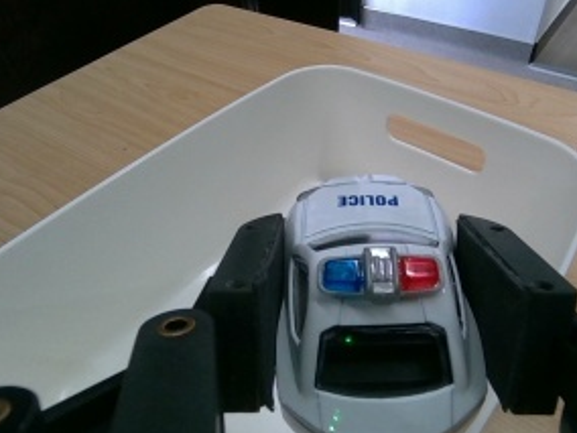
How far away does the bin at (104, 265) sit from the point where this was shot (millimeters)? Format: JSON
Answer:
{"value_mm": 252}
Which one is closer to the lens, the toy police car at (374, 307) or the spot at (25, 285), in this image? Format: JSON
Answer:
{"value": "toy police car at (374, 307)"}
How far away does the spot at (498, 328) sit from the point where this was shot (millimeters)? Format: JSON
Answer:
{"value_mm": 77}
